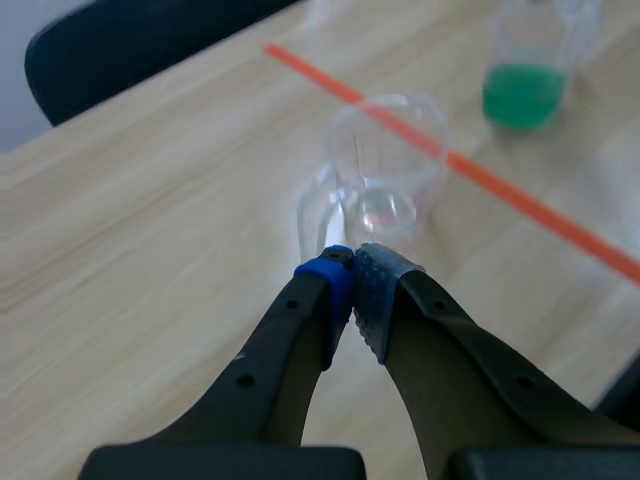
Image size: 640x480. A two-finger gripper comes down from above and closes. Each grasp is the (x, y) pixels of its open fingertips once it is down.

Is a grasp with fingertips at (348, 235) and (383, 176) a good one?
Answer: Yes

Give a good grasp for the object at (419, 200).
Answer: [[328, 189], [431, 187]]

